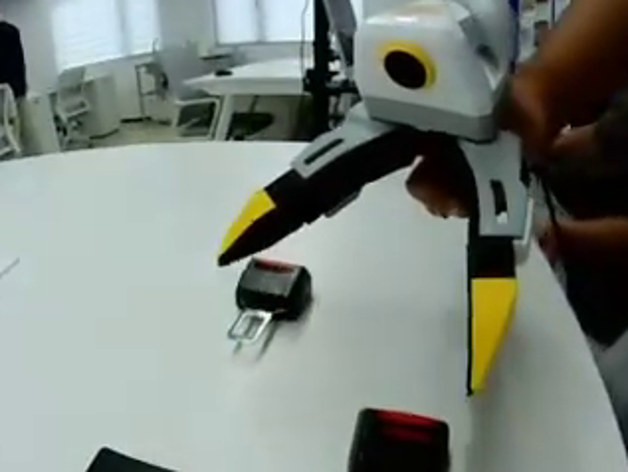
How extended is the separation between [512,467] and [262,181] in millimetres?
451

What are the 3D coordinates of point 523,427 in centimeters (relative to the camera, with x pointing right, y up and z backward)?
(13.7, -10.9, -22.0)

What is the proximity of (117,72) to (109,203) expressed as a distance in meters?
3.878

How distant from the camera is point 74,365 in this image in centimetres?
25.0

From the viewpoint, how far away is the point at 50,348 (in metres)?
0.263

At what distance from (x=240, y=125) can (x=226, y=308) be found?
6.891ft

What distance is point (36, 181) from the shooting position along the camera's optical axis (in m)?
0.631

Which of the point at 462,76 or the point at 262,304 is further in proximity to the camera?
the point at 262,304

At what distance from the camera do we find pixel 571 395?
0.795ft

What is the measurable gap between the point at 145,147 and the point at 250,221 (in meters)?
0.629

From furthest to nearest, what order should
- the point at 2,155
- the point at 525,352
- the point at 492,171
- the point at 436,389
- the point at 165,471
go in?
the point at 2,155 → the point at 525,352 → the point at 436,389 → the point at 492,171 → the point at 165,471

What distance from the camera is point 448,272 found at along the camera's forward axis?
0.371 m

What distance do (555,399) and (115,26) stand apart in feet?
14.867

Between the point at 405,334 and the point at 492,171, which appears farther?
the point at 405,334

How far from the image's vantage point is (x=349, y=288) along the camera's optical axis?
343 mm

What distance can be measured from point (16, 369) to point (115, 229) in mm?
224

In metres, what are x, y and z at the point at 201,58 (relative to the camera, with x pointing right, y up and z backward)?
(-0.617, 1.082, -2.290)

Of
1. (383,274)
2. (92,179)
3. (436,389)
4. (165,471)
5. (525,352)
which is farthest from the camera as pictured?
(92,179)

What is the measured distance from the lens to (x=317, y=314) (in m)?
0.311

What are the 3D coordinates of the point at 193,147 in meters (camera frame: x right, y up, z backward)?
(-0.208, 0.162, -0.718)

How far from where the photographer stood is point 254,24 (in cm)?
349.8

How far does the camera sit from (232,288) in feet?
1.103

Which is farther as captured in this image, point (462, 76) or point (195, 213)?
point (195, 213)
